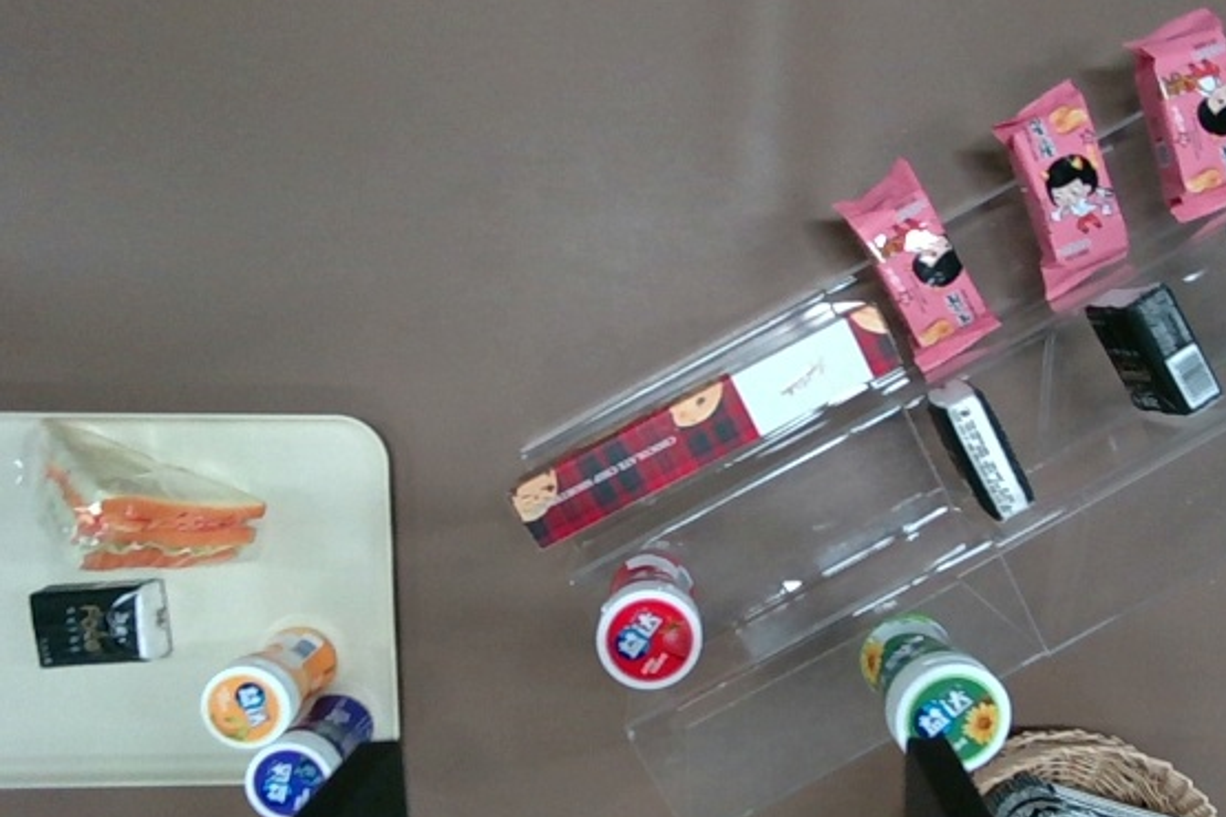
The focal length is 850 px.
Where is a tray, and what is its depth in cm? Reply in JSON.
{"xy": [85, 727], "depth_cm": 60.4}
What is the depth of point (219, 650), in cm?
60.1
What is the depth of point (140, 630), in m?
0.570
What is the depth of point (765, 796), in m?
0.496
